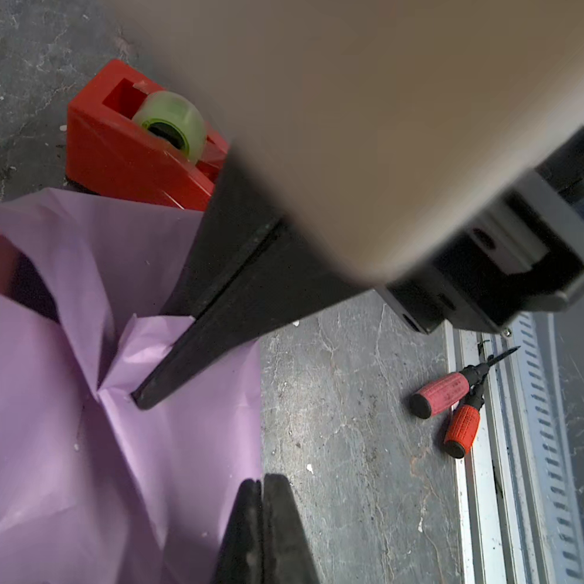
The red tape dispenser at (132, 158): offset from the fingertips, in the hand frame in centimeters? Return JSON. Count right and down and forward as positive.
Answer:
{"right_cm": -8.1, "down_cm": -3.8, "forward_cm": 19.5}
